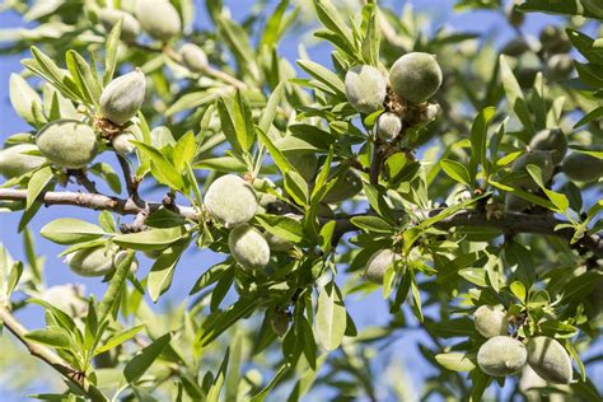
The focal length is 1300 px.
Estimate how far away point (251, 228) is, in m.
0.679
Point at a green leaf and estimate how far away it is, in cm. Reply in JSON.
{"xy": [150, 238], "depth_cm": 67.4}
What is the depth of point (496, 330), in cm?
71.6
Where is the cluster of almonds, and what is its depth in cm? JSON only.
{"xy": [517, 350], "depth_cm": 69.6}
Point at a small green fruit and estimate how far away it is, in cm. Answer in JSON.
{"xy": [68, 143], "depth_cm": 69.9}
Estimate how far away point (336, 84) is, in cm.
72.5
